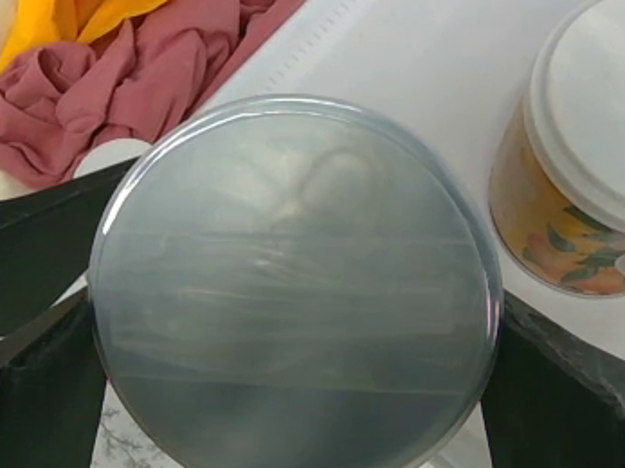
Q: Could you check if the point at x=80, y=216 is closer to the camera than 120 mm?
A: nope
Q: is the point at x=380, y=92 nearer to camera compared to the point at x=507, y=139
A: nope
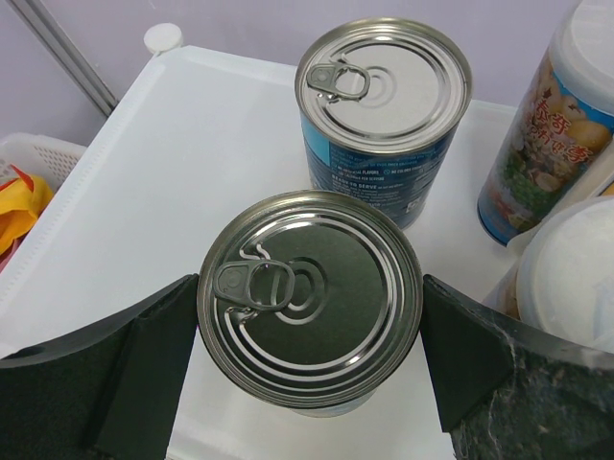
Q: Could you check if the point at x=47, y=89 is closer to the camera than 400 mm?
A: nope
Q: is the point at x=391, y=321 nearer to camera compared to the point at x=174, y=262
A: yep
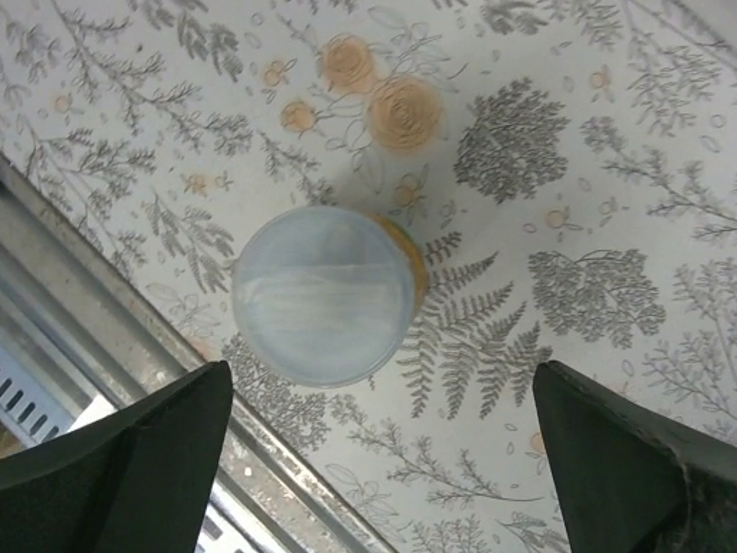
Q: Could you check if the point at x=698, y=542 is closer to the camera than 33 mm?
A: nope
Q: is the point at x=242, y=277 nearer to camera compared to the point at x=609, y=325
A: yep
